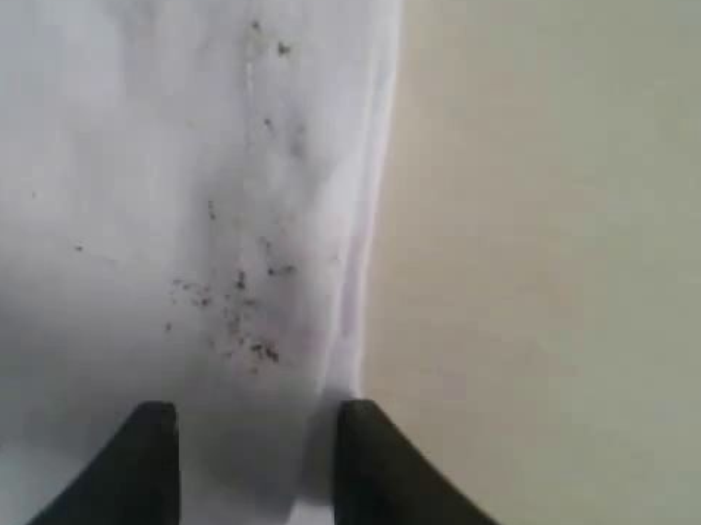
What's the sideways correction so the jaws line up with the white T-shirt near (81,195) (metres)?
0.03 metres to the left, more or less.

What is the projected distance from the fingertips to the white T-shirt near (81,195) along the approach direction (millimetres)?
Approx. 31 millimetres.

